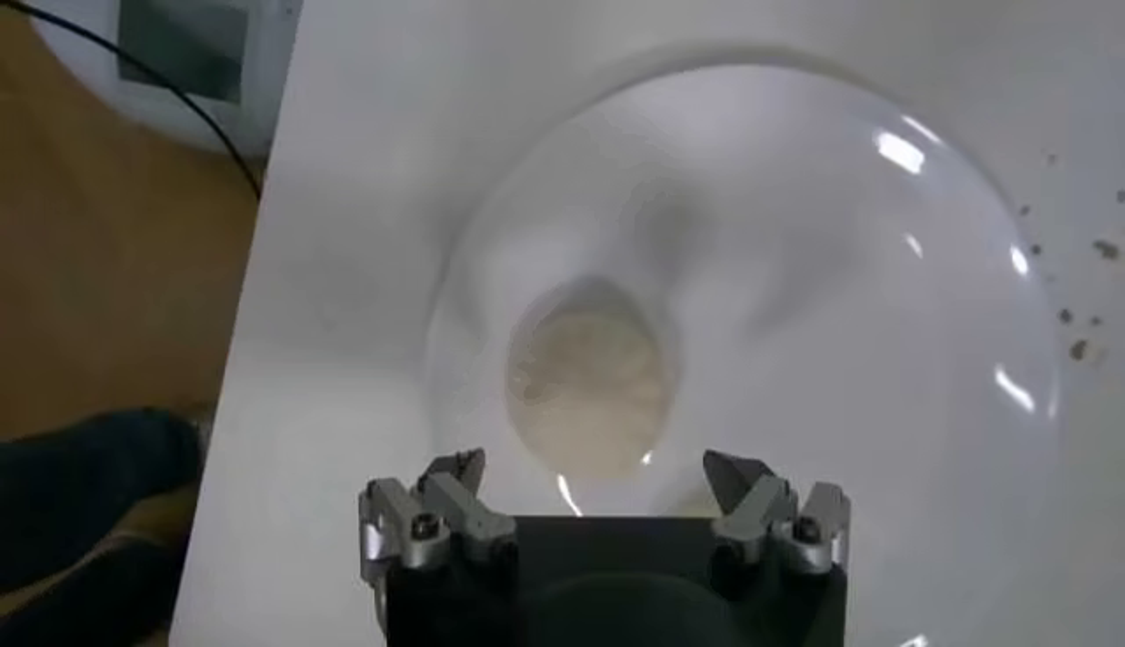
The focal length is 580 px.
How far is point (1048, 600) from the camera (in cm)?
32.4
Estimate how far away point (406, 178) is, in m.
0.297
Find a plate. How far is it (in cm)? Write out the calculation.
Position in the image: (740, 275)
Opposite edges: (472, 221), (1057, 441)
Apparent size = √((1057 − 472)² + (441 − 221)²) = 625 px
True size ≈ 34.0 cm
Distance = focal length × true size / apparent size = 580 × 34.0 / 625 = 31.6 cm
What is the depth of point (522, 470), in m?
0.297
